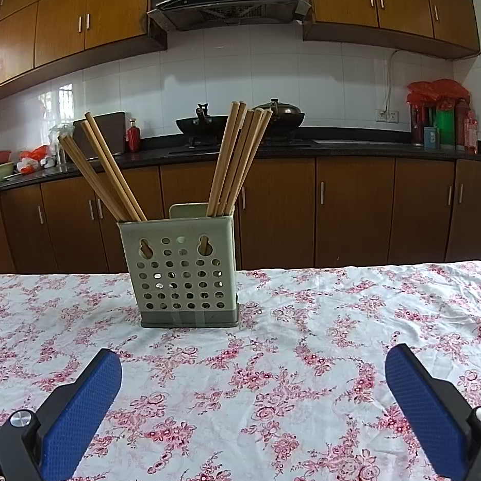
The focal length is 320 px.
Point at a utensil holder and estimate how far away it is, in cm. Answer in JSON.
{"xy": [181, 256], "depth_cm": 35.2}
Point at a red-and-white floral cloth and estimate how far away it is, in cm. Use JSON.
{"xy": [255, 454], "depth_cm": 21.8}
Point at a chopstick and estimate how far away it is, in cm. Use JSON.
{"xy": [110, 161], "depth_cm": 29.3}
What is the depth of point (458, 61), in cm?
157.4
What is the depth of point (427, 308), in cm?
40.3
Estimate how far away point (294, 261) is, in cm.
163.8
